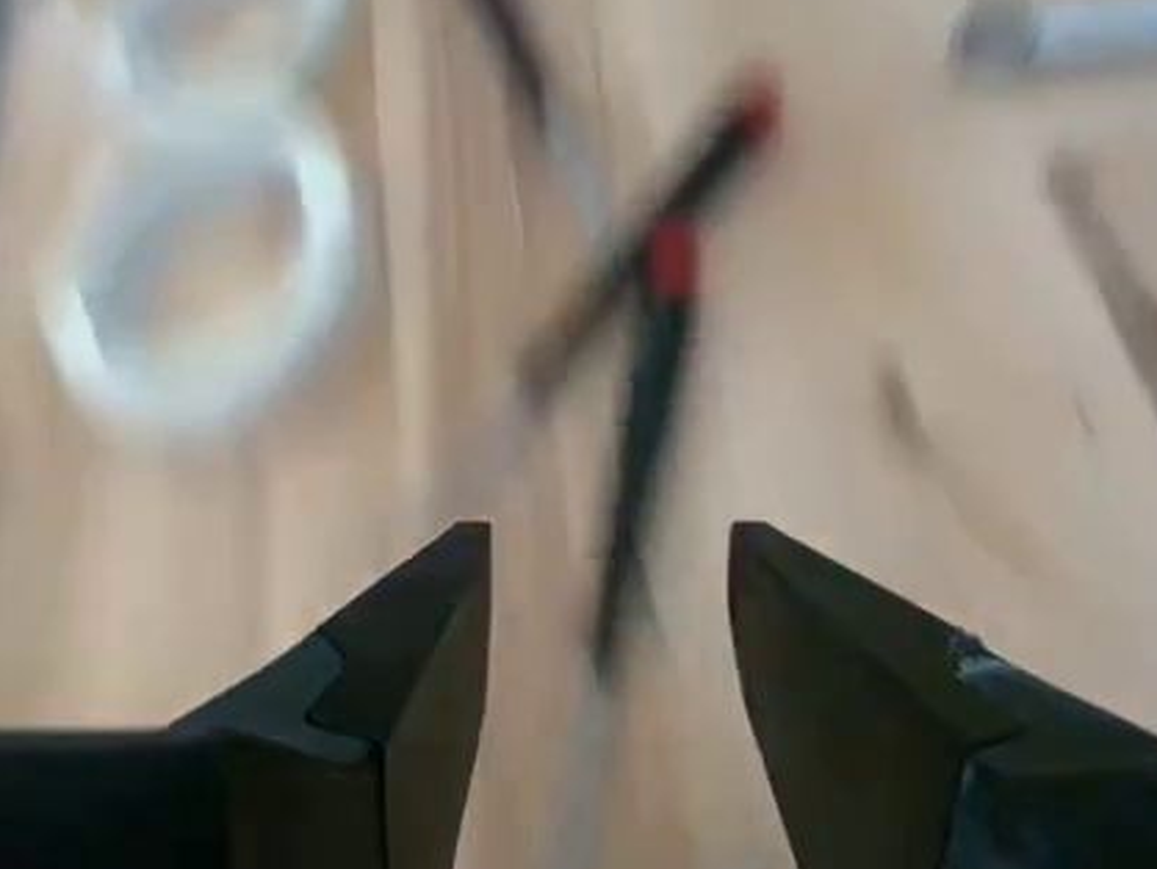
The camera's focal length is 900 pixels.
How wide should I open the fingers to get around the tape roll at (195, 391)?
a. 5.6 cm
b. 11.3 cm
b
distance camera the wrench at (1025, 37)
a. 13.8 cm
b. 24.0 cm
b
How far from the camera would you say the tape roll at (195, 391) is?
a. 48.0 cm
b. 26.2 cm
b
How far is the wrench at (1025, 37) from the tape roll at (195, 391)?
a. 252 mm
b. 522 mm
a
